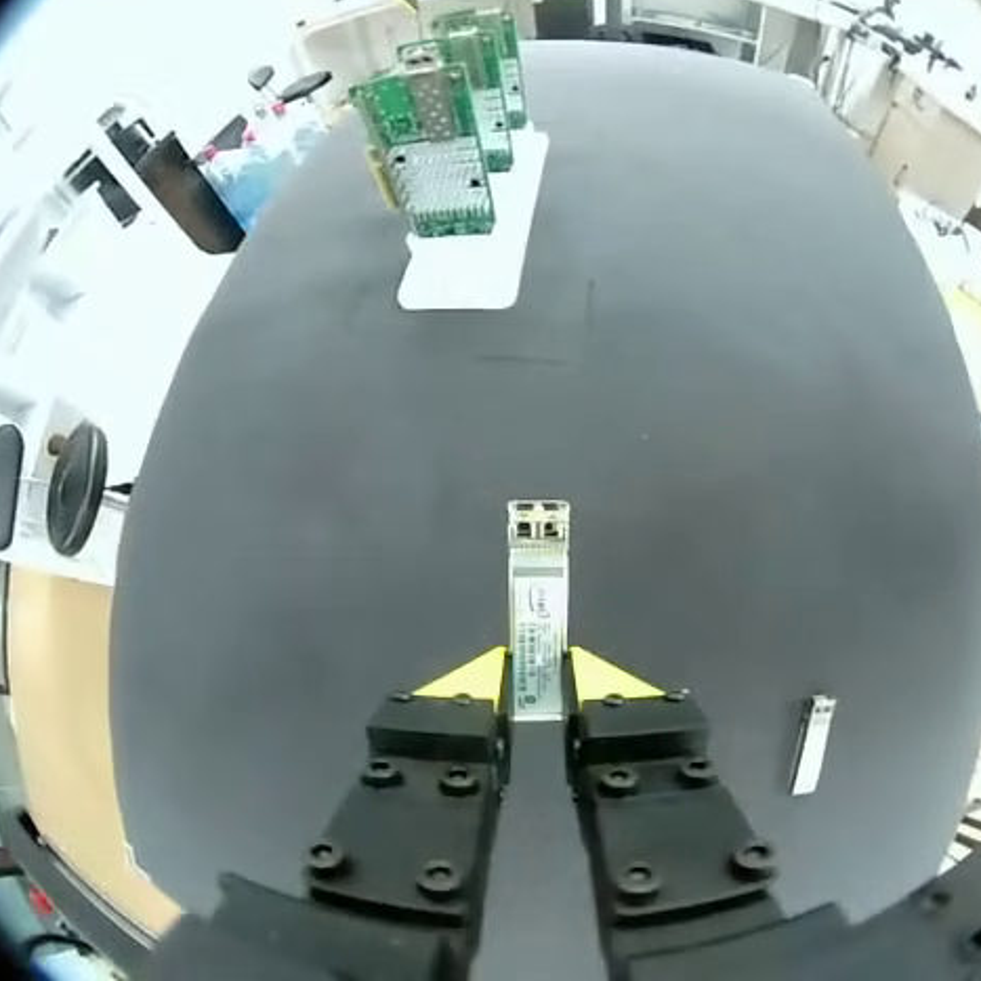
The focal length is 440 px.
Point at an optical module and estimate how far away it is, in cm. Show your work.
Pixel: (538, 593)
Edges: (509, 611), (568, 611)
Size in pixels = 568 - 509 = 59 px
Actual size ~ 1.4 cm
Distance = focal length * actual size / size in pixels = 440 * 1.4 / 59 = 10.4 cm
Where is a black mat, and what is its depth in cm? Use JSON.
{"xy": [727, 393], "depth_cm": 23.6}
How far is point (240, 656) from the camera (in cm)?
21.0
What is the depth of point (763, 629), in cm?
19.6
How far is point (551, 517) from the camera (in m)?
0.106
